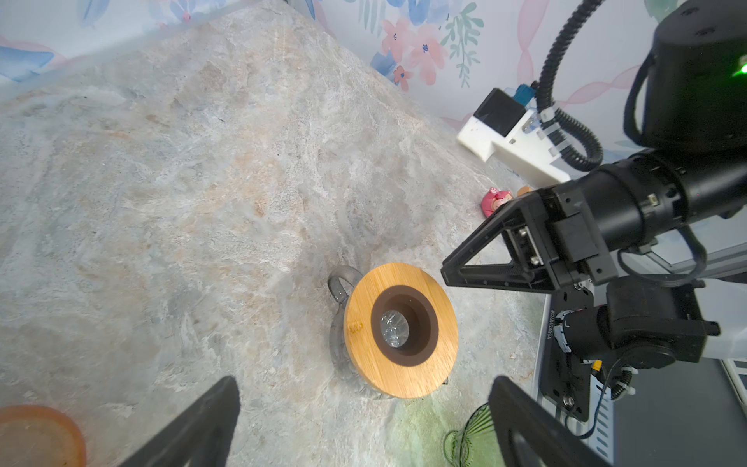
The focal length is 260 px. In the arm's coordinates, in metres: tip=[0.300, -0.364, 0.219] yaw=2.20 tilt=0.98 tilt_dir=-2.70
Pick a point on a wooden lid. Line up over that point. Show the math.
Wooden lid: pixel (408, 370)
Going straight down, the gripper lands at: (311, 390)
Gap right in the picture ≈ 0.063 m
Gap up in the picture ≈ 0.012 m
Picture right, in the arm's axes = (cos(yaw), sin(yaw)) = (cos(2.20), sin(2.20)) = (-0.589, 0.808)
Picture up, in the arm's axes = (-sin(yaw), cos(yaw)) = (-0.808, -0.589)
Move = gap right * picture right + gap up * picture up = 0.063 * (-0.589, 0.808) + 0.012 * (-0.808, -0.589) = (-0.047, 0.044) m
New position = tip + move = (0.300, -0.364) + (-0.047, 0.044) = (0.253, -0.320) m
Length of the move = sqrt((-0.047)^2 + 0.044^2) = 0.064 m
Lined up before the move (within 0.02 m)? 0.064 >= 0.02, so no
